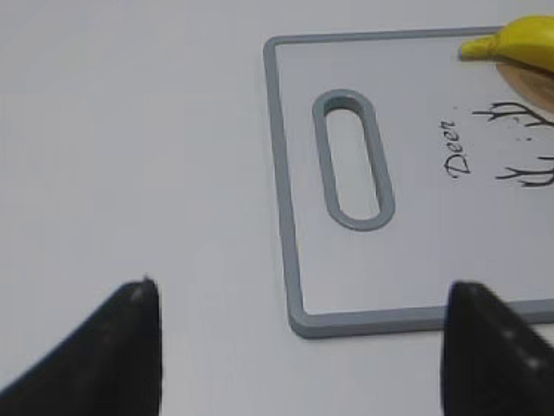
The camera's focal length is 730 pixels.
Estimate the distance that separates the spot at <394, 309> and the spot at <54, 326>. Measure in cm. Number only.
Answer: 17.4
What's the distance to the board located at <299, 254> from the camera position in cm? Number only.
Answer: 40.1
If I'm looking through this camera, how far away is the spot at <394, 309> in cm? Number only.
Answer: 38.0
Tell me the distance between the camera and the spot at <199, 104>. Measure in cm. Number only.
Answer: 47.8
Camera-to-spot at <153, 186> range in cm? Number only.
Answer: 43.6
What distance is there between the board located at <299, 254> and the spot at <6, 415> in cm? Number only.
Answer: 32.2
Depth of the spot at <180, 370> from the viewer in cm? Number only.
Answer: 36.7
